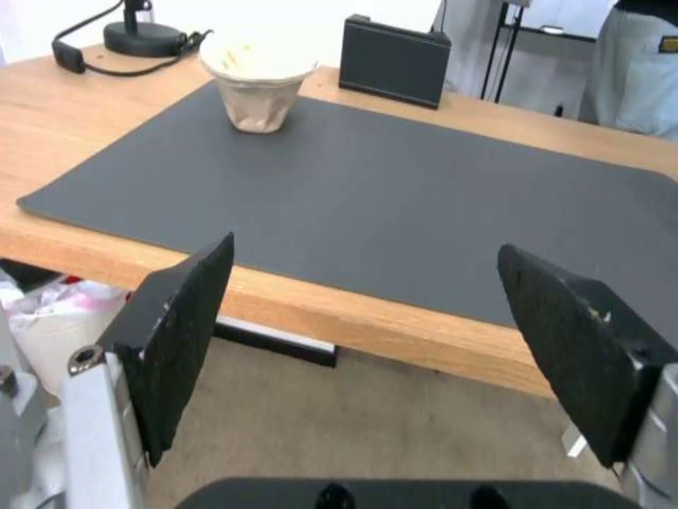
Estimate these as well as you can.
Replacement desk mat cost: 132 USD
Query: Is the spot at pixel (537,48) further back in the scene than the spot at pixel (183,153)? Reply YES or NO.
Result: YES.
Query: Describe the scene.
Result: A wooden table holds a large dark mat, with a beige container, a dark boxy object and a black stand with a cable toward the back. Two black gripper fingers reach in from the lower corners. Below the table are a beige floor and a lined bin on the left, and part of a person stands at the upper right.
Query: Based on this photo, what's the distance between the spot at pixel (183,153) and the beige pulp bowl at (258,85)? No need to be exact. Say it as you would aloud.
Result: Ninety-six millimetres.
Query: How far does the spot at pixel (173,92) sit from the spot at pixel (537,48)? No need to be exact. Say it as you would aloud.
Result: Two thousand nine hundred twenty-nine millimetres.
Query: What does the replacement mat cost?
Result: 132 USD
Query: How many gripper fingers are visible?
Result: Two
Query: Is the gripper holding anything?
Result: No, there is nothing between its fingers.
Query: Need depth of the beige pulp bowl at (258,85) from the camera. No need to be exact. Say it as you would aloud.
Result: Three hundred sixty-six millimetres.
